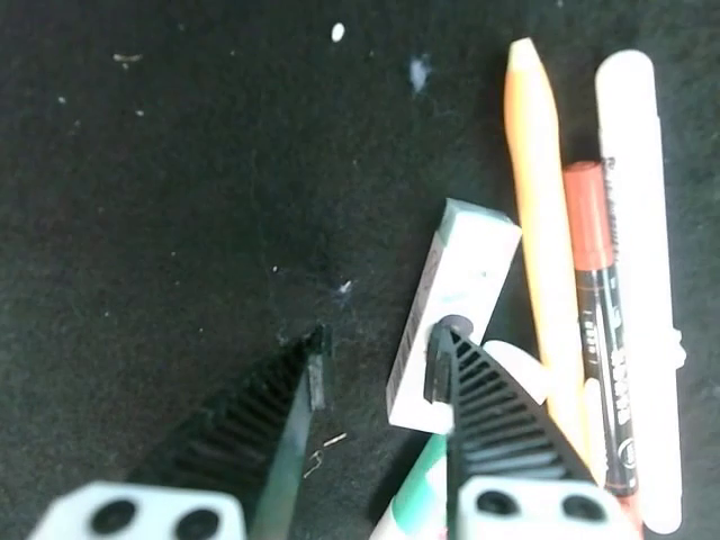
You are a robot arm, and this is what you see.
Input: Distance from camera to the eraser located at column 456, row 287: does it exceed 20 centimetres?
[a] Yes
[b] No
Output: b
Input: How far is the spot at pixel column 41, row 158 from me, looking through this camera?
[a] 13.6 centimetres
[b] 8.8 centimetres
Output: a
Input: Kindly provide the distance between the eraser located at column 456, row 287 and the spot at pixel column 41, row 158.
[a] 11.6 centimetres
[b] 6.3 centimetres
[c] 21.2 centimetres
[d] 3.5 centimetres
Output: a
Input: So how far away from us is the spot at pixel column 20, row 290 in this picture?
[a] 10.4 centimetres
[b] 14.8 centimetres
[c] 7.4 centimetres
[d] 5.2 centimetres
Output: b
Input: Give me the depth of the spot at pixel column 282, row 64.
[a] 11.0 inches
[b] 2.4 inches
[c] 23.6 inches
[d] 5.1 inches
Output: d
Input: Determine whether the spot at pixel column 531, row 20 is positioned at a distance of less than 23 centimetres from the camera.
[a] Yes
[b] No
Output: a
